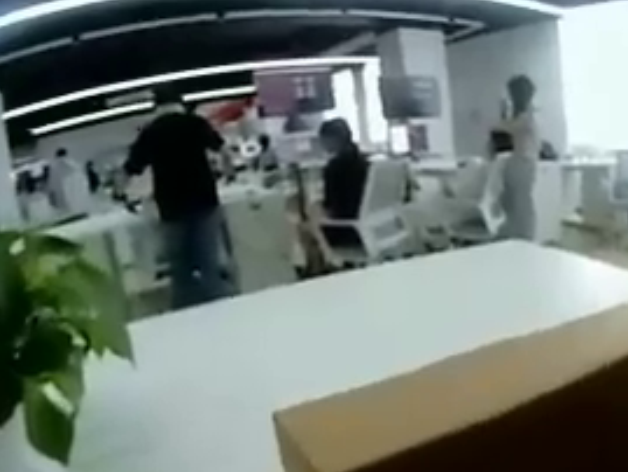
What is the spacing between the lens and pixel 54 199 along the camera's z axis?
5028 mm

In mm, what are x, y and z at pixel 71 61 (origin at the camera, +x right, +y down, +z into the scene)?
(-2848, -2236, 5187)

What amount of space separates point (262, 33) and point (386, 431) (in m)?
6.634

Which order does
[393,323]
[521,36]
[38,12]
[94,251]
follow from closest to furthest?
[393,323] < [94,251] < [38,12] < [521,36]

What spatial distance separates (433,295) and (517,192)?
290.1 centimetres

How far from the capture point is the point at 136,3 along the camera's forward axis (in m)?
4.268

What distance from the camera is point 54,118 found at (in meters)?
5.838

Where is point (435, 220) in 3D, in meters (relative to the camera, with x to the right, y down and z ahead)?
(0.823, -0.121, 3.318)

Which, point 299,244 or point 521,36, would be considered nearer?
point 299,244

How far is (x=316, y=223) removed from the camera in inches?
118.18

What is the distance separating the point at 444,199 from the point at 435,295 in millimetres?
2485

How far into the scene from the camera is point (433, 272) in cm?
105.3

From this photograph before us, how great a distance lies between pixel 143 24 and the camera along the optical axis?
15.518 ft

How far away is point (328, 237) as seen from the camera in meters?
2.916

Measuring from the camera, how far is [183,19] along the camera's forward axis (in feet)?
15.961

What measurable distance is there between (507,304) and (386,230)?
83.01 inches

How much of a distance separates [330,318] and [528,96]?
3.130 metres

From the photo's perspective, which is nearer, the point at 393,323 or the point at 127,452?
the point at 127,452

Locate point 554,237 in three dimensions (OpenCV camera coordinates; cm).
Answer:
(221.7, -7.7, 422.1)

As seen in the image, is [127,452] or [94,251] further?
[94,251]

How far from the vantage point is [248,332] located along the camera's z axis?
82.3 centimetres

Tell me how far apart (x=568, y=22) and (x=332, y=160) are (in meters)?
4.098

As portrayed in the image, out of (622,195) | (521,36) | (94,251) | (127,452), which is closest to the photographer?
(127,452)
